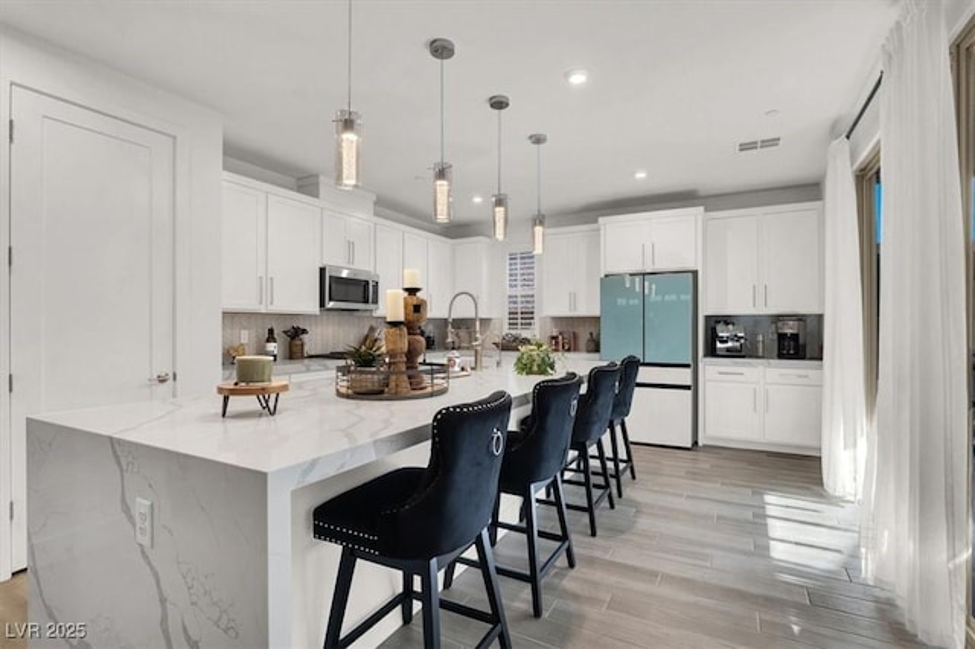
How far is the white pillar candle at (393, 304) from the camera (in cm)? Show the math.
Edge pixels: (395, 289), (395, 322)
Real size ~ 14.0 cm
Apparent size = 322 - 289 = 33 px
Focal length ~ 500 px
Depth = focal length * real size / apparent size = 500 * 14.0 / 33 = 212.1 cm
